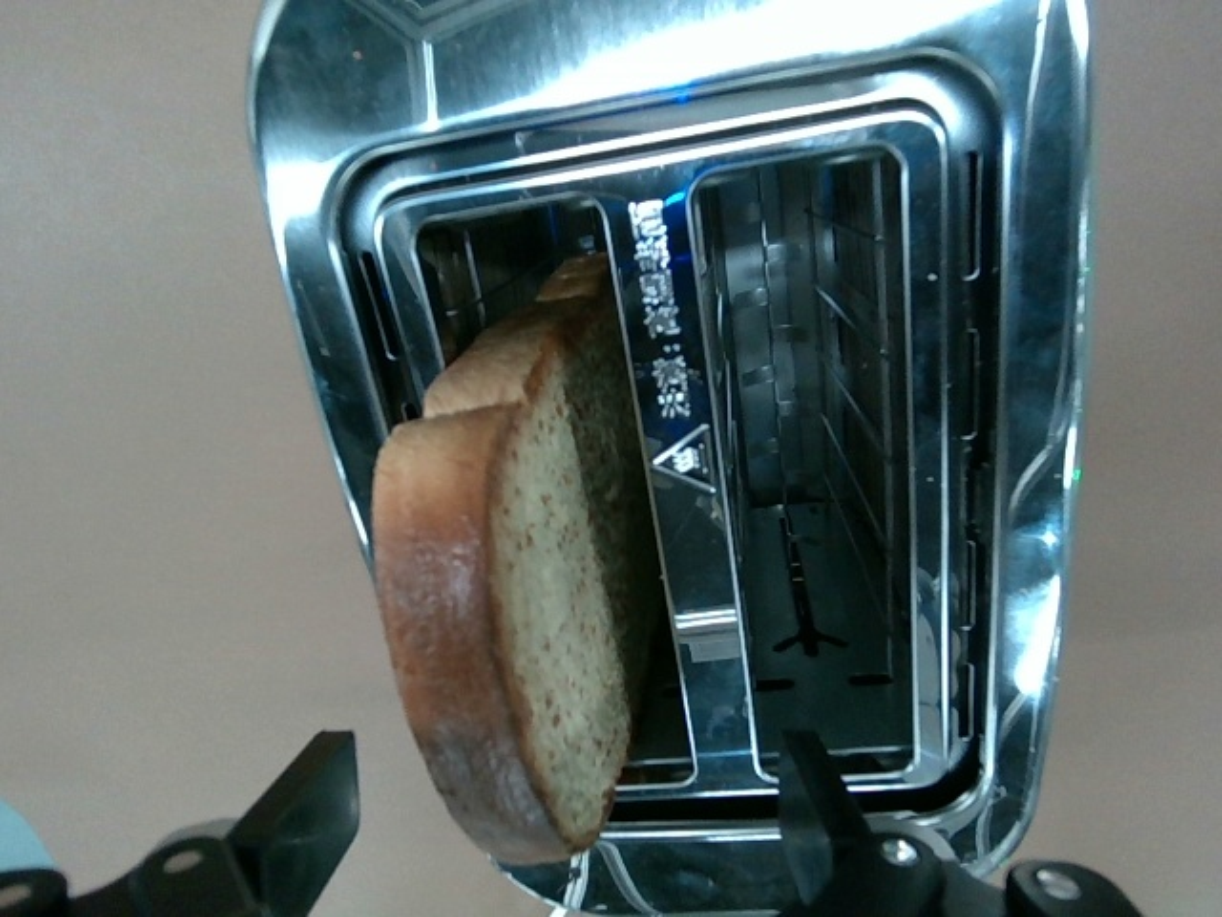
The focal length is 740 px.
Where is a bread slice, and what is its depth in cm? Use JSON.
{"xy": [516, 554], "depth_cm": 12.4}
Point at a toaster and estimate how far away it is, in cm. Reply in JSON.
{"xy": [919, 325], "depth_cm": 13.6}
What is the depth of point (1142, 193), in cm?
28.2
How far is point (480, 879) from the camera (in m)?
0.476
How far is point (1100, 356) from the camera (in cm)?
30.7
